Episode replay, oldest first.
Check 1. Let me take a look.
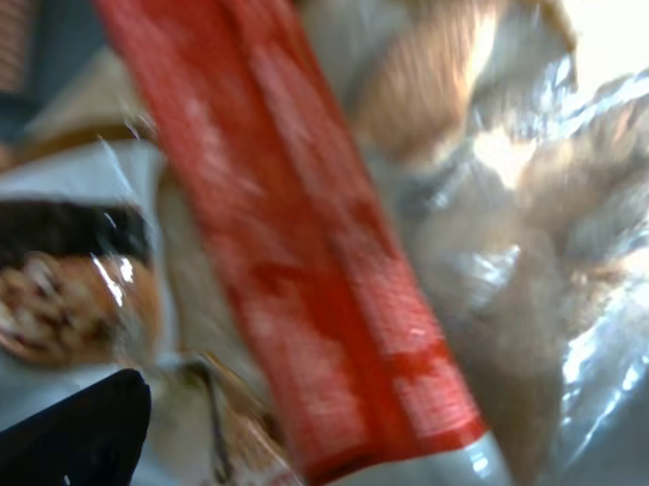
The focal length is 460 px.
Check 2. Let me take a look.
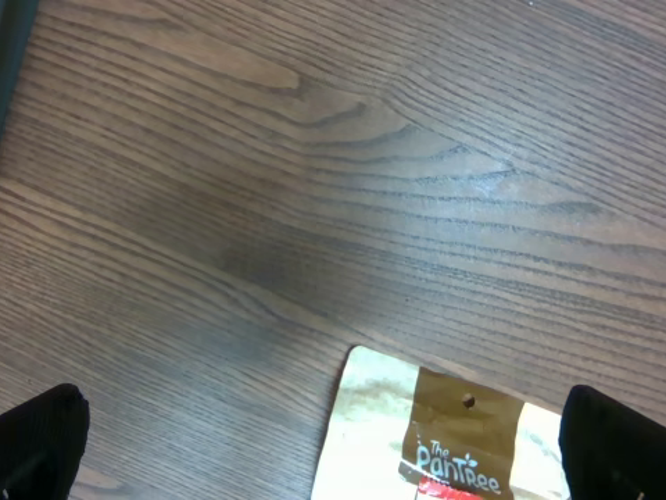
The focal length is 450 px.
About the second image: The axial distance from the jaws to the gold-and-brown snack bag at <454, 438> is 119 millimetres.
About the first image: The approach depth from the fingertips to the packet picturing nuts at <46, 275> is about 20 millimetres.
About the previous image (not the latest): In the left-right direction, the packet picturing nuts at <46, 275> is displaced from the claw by 78 millimetres left.
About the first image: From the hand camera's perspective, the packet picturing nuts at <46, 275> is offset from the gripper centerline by 17 millimetres up.
